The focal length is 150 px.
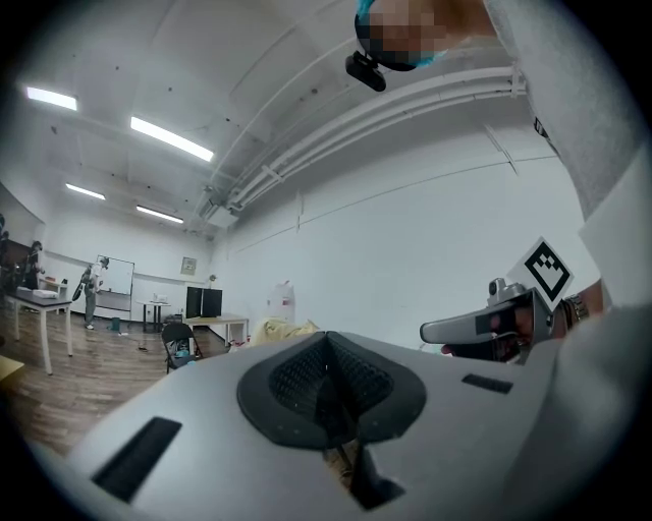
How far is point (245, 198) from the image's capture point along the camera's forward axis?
247.6cm

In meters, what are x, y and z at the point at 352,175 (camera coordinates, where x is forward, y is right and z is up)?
(1.766, 0.344, 1.026)

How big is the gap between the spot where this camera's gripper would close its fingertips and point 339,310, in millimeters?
1486

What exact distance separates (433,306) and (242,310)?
9.702 feet

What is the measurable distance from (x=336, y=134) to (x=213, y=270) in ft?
16.059

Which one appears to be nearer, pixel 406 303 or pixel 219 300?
pixel 406 303

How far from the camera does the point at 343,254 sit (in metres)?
1.611

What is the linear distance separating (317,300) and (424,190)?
1.575 m

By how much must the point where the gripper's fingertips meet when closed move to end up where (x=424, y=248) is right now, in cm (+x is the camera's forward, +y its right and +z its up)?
(105.1, 82.0, 13.0)

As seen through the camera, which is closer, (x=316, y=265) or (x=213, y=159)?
(x=316, y=265)

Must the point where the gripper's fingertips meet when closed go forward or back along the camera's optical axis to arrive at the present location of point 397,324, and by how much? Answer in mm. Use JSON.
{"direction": "forward", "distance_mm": 1056}

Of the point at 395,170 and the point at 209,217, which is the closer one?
the point at 395,170

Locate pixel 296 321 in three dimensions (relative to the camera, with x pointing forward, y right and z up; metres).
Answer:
(1.809, -0.350, -0.783)

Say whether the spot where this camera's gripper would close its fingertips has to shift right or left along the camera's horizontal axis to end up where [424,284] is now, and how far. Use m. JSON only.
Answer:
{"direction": "right", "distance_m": 0.791}

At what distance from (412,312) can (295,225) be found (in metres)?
1.774

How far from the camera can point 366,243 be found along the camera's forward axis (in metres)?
1.488

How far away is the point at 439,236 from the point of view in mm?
1100

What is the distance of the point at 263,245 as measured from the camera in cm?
259.9

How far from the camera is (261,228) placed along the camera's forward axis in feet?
9.098

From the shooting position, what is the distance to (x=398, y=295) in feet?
3.979

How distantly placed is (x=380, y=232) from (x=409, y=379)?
1.477 m

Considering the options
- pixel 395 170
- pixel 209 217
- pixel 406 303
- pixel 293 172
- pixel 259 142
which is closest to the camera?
pixel 406 303

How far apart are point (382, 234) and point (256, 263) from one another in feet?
7.165

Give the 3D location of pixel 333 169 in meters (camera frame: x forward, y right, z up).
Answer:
(1.992, 0.117, 1.248)

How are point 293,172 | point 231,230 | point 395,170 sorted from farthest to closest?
1. point 231,230
2. point 293,172
3. point 395,170

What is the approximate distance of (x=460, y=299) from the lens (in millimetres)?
922

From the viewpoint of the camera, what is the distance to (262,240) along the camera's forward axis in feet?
8.715
